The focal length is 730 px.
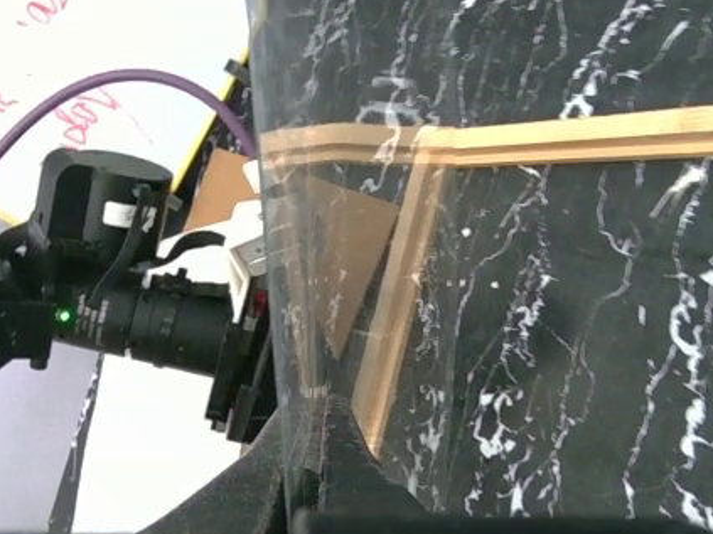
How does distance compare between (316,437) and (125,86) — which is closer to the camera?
(316,437)

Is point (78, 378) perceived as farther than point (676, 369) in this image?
Yes

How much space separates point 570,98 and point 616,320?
6.04 inches

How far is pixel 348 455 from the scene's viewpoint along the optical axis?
10.4 cm

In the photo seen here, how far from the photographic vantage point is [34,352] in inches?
15.99

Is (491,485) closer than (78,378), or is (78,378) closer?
(491,485)

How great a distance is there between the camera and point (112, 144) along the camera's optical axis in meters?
0.769

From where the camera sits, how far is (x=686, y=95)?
41.6cm

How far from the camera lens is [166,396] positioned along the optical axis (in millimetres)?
726

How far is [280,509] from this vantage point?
0.276 feet

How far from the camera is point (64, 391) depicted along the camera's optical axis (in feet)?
2.980

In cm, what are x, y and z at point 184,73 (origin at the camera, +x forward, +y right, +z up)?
(75.4, -17.5, 19.5)

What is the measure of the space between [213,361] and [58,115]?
437mm

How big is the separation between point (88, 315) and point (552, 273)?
10.89 inches

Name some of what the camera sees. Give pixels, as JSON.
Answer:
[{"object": "pane", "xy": [343, 165]}]

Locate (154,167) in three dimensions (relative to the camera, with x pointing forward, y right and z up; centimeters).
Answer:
(43.1, -11.8, 5.7)

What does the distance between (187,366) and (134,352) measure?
0.110ft

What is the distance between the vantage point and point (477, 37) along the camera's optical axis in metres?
0.552
